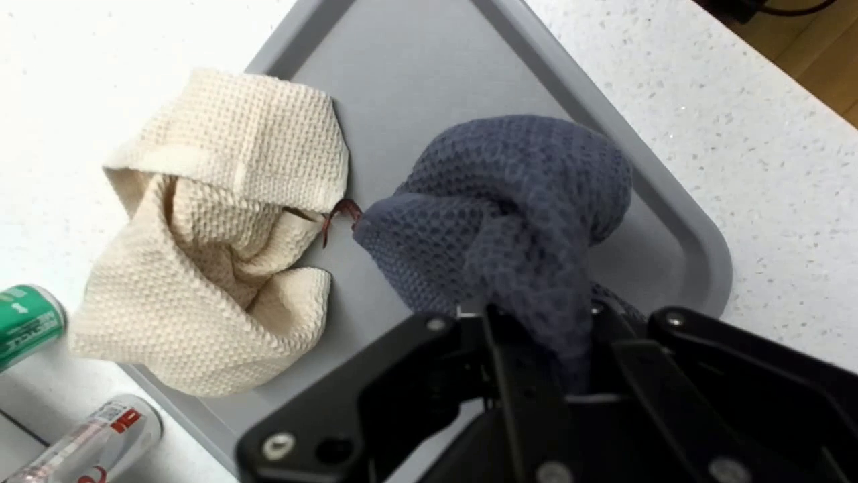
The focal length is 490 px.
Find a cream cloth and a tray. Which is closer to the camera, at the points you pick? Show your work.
Cream cloth: at (201, 289), depth: about 26.1 cm
Tray: at (429, 66), depth: about 29.1 cm
Comparison: 26.1 < 29.1
Closer: cream cloth
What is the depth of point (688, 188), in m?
0.284
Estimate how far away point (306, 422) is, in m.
0.088
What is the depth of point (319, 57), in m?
0.303
